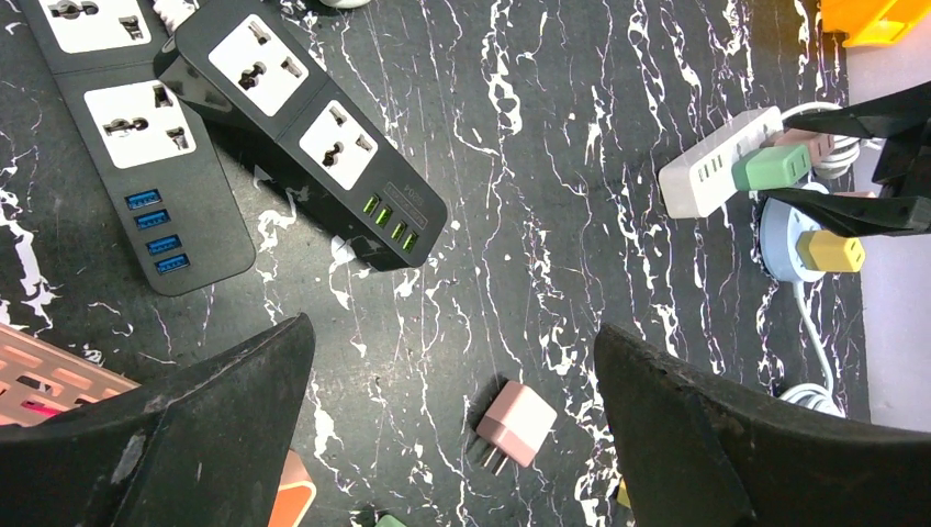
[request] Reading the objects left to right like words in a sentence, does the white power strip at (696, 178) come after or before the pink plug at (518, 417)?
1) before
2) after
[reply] 2)
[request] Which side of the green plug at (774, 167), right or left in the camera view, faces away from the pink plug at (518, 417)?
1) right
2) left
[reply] 1)
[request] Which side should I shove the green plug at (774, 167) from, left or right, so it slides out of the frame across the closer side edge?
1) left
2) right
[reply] 1)
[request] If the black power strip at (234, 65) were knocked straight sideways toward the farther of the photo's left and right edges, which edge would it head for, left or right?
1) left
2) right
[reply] 2)
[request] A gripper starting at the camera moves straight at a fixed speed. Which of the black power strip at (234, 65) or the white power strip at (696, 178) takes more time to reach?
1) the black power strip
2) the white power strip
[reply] 2)
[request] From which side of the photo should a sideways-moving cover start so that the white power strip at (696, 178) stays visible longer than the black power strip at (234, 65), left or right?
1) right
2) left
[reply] 2)
